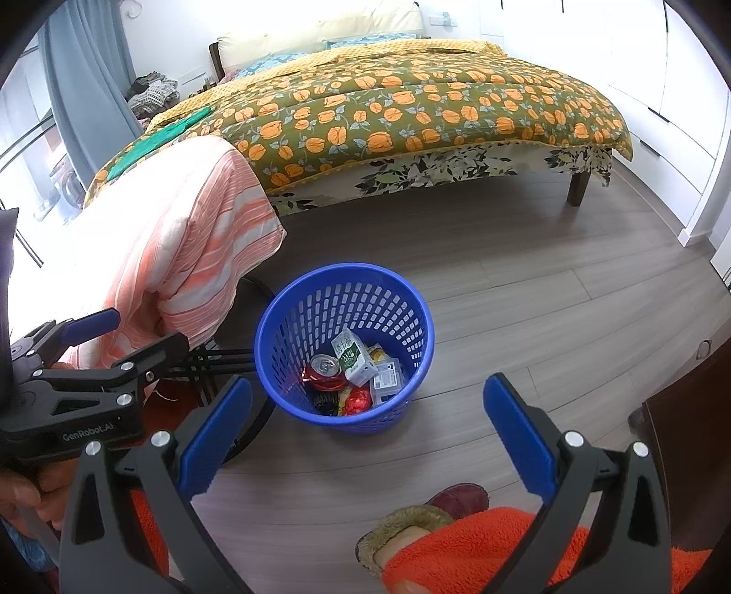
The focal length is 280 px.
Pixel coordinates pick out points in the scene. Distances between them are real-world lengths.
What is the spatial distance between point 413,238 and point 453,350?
0.369 metres

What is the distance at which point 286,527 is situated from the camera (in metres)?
0.438

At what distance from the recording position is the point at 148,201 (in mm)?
292

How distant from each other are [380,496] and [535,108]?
95.4 cm

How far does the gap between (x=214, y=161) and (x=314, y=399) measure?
0.445m

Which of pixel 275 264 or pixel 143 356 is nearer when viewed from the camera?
pixel 143 356

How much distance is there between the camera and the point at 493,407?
0.323 ft

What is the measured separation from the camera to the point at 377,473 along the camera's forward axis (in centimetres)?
49.0

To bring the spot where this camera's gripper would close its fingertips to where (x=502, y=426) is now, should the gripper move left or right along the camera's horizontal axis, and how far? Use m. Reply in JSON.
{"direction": "right", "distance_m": 0.050}

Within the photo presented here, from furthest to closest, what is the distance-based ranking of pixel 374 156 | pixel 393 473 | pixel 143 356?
pixel 374 156
pixel 393 473
pixel 143 356

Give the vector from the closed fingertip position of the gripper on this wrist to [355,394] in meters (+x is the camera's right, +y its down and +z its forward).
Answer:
(-0.019, 0.134, 0.375)

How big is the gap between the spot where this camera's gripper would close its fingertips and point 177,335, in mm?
110

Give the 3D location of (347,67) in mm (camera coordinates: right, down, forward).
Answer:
(-59, -806, 715)

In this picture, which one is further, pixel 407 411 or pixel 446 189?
pixel 446 189

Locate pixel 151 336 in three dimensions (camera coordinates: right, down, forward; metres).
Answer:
(-0.295, 0.048, 0.304)

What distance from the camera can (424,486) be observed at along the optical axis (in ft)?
1.511

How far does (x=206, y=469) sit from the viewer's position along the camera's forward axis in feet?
0.216

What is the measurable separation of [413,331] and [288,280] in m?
0.460

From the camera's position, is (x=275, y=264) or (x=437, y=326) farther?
(x=275, y=264)

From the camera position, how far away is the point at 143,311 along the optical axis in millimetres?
294

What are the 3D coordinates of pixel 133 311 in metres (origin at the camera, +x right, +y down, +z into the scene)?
(-0.228, 0.009, 0.207)

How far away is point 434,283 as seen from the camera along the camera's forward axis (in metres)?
0.718

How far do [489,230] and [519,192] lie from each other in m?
0.302

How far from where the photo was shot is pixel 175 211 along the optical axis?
9.46 inches

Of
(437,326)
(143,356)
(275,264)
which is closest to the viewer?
(143,356)

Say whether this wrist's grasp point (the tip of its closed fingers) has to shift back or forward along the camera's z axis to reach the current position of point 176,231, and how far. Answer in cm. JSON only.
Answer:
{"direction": "forward", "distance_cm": 10.1}

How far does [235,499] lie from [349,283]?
556 millimetres
